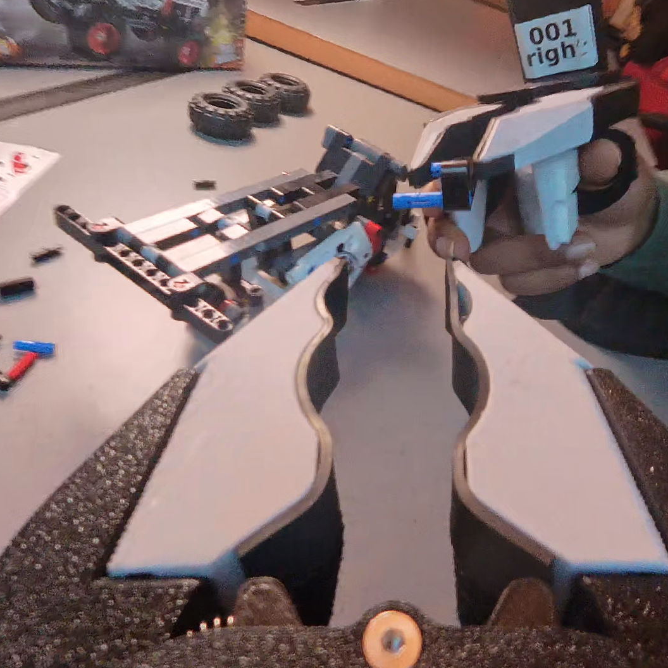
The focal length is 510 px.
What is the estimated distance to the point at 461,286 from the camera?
11.9 cm

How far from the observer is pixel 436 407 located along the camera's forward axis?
0.277 m

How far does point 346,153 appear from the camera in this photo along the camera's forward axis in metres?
0.304

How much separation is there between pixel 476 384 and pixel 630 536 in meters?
0.040

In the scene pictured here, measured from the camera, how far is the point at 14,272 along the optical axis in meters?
0.299

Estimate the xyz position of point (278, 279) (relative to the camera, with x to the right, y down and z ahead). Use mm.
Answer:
(-28, -31, 296)

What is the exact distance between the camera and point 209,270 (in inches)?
8.74

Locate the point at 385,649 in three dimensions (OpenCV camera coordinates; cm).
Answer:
(0.6, 3.3, 5.4)

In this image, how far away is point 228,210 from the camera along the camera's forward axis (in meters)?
0.261

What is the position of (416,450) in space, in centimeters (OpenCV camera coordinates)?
(4.4, 5.8, 25.3)

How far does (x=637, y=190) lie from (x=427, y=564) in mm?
227

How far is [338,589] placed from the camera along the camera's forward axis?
200 millimetres

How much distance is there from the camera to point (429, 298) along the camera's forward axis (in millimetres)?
351

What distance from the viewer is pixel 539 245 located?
0.815ft
